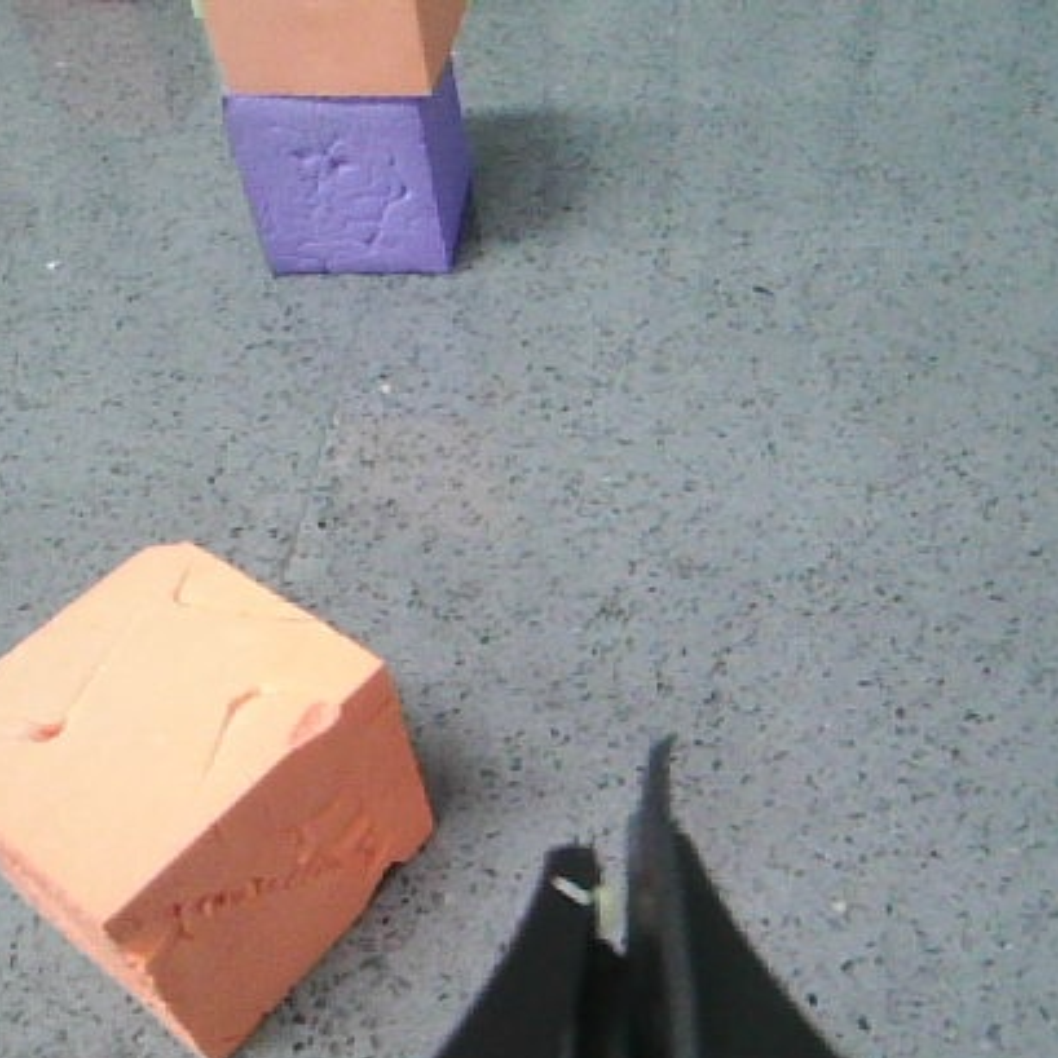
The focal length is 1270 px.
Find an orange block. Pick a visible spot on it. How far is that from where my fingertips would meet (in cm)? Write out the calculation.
Where the fingertips would meet: at (632, 940), depth ≈ 11.7 cm
Orange block: at (272, 45), depth ≈ 35.3 cm
Ahead = object depth - fingertip depth = 35.3 - 11.7 = 23.6 cm
Right of the fingertips ≈ -9.3 cm
Down from the fingertips ≈ -18.2 cm
Distance = √(ahead² + right² + down²) = √(23.6² + (-9.3)² + (-18.2)²) = 31.2 cm
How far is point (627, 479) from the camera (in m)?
0.340
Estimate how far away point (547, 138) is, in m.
0.458
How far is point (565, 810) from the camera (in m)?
0.273
